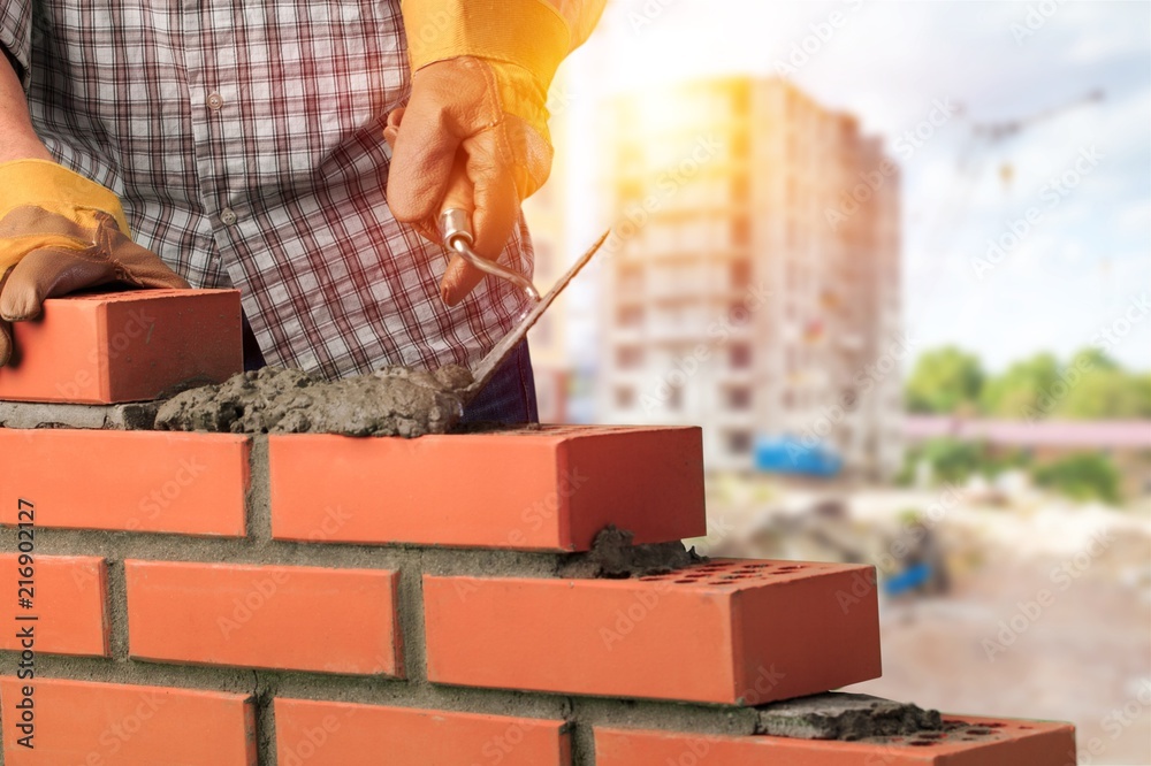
Measured end to end, the red brick at pixel <658, 634> is approximately 0.24 metres.
The camera is separated from the trowel blade at pixel <525, 326> by 1.07 metres.
The trowel blade at pixel <525, 326> lies at a distance from the red brick at pixel <658, 634> of about 0.20 metres.
